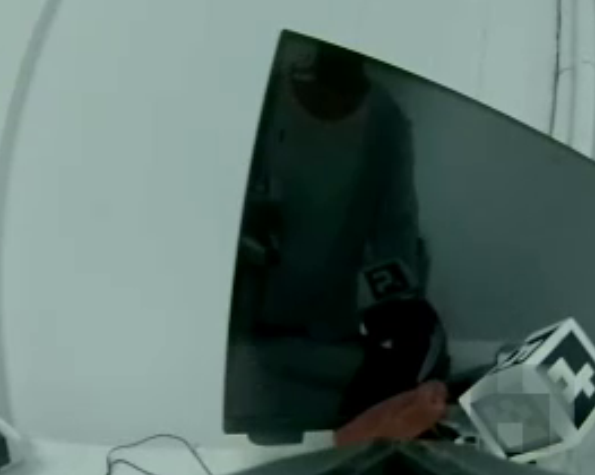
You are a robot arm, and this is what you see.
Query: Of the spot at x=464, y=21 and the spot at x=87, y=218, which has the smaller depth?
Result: The spot at x=87, y=218
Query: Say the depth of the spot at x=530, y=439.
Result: 6.5 in
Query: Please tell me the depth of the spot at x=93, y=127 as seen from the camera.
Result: 18.4 in
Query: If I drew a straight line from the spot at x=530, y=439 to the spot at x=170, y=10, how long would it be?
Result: 26.2 in
